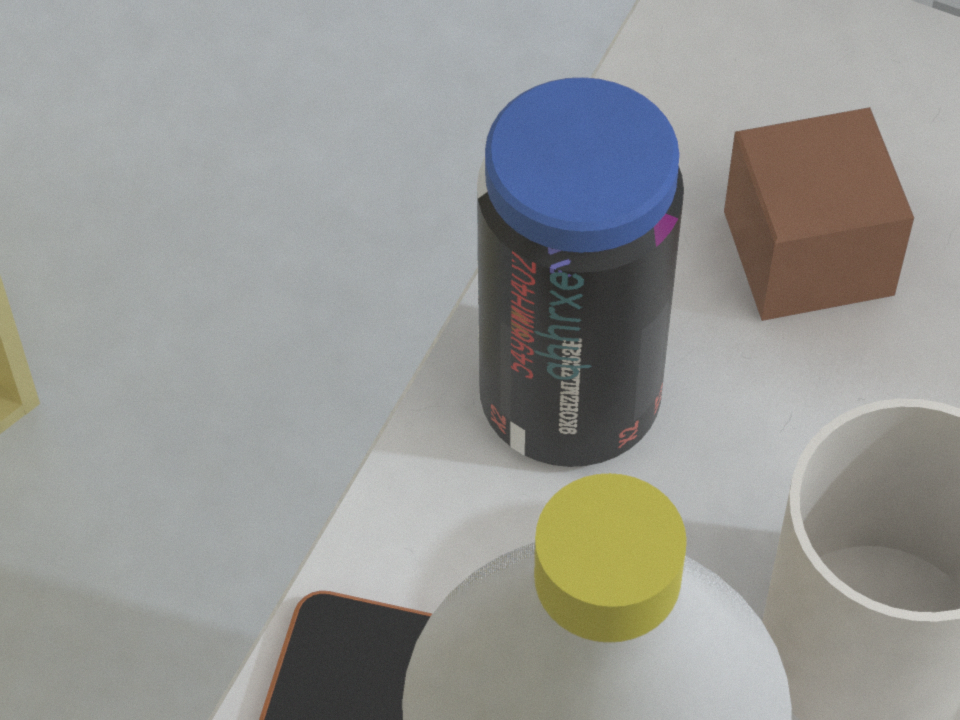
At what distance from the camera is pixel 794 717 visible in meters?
0.782

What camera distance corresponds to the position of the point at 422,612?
2.609 feet

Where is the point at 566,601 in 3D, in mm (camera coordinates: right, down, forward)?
(17, 47, 462)

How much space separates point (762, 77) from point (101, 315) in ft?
3.568

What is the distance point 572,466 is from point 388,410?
1.056 metres

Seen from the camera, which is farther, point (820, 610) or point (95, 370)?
point (95, 370)

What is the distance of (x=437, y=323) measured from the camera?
1.924m

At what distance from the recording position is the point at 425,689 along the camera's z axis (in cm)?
52.2

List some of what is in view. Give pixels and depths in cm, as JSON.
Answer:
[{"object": "jar", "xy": [576, 269], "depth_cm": 72.7}]

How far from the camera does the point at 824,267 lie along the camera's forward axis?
845mm

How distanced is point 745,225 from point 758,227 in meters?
0.019

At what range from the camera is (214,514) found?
182.8 cm

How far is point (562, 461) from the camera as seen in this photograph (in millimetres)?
825

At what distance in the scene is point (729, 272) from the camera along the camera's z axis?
0.880 meters

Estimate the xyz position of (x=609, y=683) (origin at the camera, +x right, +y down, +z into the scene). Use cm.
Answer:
(2.6, 6.6, 48.0)

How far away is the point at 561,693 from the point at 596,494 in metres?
0.044

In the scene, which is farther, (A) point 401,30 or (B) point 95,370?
(A) point 401,30

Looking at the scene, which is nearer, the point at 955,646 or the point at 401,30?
the point at 955,646
